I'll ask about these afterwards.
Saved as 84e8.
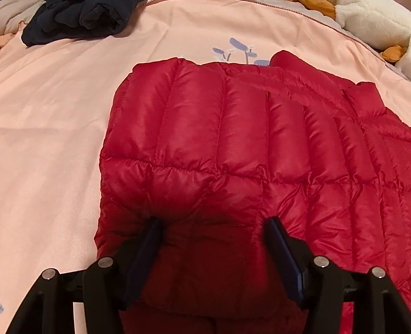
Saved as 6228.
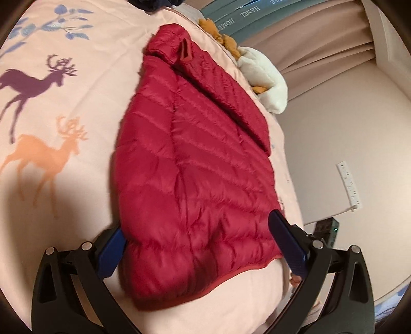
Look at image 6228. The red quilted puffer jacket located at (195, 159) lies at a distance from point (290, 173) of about 134.1cm.
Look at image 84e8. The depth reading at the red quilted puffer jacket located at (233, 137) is 11.9cm.
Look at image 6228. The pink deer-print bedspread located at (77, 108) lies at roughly 8.3cm from the camera.
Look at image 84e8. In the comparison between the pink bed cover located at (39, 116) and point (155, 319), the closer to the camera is point (155, 319).
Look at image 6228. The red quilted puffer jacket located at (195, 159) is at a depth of 14.9cm.
